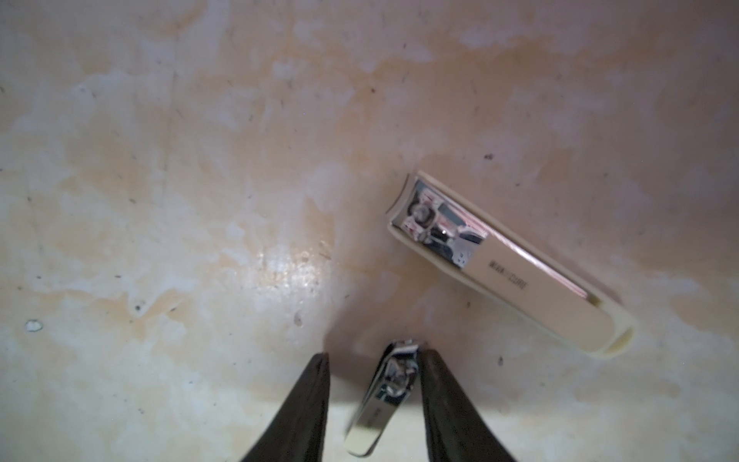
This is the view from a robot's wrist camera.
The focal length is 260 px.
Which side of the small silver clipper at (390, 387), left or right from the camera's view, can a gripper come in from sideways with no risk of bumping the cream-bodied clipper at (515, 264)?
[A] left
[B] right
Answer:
[A]
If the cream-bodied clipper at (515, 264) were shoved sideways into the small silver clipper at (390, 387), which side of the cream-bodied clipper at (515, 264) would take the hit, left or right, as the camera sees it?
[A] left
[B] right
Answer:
[A]
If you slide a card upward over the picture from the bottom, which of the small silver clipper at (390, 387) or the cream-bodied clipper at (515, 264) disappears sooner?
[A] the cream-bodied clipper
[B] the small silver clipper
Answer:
[B]
